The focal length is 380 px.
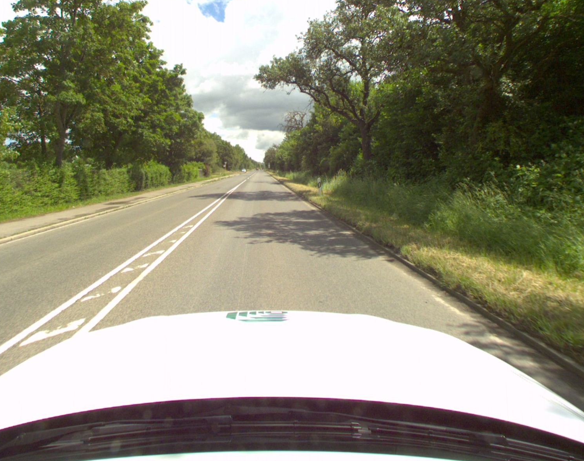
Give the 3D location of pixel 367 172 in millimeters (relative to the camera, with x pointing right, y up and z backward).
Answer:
(3881, 3047, -20196)

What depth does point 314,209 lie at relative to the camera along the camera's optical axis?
14.5m

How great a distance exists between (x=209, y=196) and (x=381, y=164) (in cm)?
1011

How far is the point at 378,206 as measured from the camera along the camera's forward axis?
13787 millimetres

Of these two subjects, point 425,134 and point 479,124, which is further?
point 425,134

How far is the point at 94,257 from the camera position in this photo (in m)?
6.83

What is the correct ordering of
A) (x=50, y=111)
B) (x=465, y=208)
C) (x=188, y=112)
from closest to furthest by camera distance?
(x=465, y=208)
(x=50, y=111)
(x=188, y=112)

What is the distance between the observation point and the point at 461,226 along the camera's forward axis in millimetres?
8462

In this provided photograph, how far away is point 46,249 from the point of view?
25.4 ft

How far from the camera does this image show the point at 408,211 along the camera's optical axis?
10782 millimetres

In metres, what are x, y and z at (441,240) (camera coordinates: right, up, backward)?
(2.76, -0.14, -7.58)

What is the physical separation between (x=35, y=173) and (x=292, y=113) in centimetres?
3284

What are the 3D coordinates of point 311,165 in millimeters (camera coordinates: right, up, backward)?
(2176, 7684, -44918)

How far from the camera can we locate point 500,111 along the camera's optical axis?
11.0 m

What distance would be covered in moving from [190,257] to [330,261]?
2.42m

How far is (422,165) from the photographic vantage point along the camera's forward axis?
1577 centimetres

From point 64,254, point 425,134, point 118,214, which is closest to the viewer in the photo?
point 64,254

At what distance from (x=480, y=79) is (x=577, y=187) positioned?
134 inches

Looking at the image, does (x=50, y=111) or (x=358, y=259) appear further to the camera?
(x=50, y=111)

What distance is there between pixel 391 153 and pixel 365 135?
2.75 metres

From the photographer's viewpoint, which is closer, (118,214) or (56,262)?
(56,262)

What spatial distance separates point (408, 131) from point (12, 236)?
13887 mm

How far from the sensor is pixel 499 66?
9392 mm
